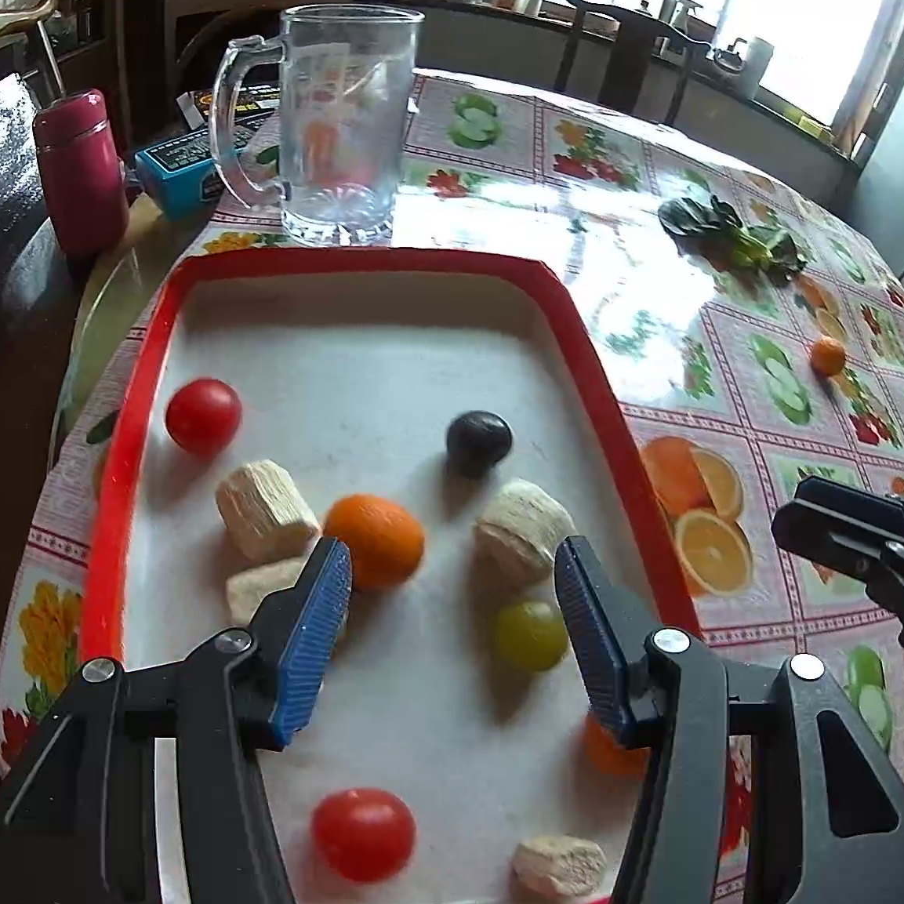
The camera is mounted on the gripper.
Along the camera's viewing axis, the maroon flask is 0.251 m out.
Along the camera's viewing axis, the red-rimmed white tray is 0.154 m out.
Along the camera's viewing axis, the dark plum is 0.194 m out.
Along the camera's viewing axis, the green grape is 0.148 m out.
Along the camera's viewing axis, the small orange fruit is 0.126 m out.
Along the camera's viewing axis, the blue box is 0.274 m out.
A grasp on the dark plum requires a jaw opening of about 0.028 m.
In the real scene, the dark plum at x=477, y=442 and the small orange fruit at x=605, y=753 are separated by 0.129 m, point to point.
